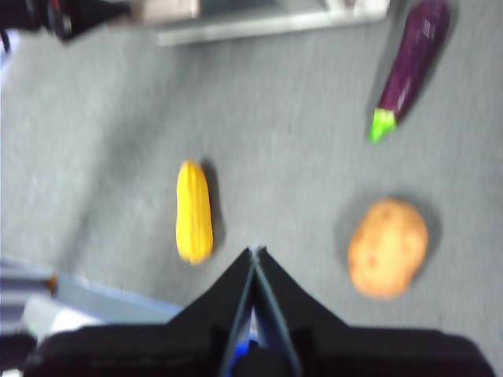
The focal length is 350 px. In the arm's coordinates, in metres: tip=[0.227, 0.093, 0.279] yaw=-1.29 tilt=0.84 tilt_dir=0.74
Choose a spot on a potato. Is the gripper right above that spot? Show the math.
Potato: at (389, 247)
Where the gripper would land: (372, 298)
Error right in the picture ≈ 0.027 m
Error up in the picture ≈ 0.039 m
Picture right, in the arm's axes = (cos(yaw), sin(yaw)) = (cos(-1.29), sin(-1.29)) = (0.277, -0.961)
Picture up, in the arm's axes = (-sin(yaw), cos(yaw)) = (0.961, 0.277)
Move = error right × picture right + error up × picture up = 0.027 × (0.277, -0.961) + 0.039 × (0.961, 0.277) = (0.045, -0.015) m
New position = tip + move = (0.227, 0.093) + (0.045, -0.015) = (0.272, 0.078) m
Distance to move = √(0.045² + (-0.015)²) = 0.047 m
Lined up (within 0.02 m)? 0.047 ≥ 0.02, so no
